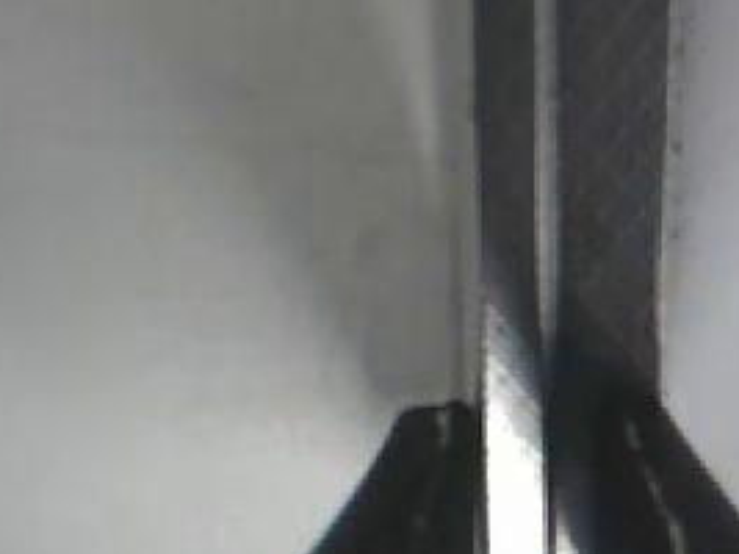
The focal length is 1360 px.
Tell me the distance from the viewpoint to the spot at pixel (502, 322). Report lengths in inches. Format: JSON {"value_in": 4.7}
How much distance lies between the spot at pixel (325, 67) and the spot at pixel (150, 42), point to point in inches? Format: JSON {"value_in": 0.6}
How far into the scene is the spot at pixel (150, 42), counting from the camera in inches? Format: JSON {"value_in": 4.5}
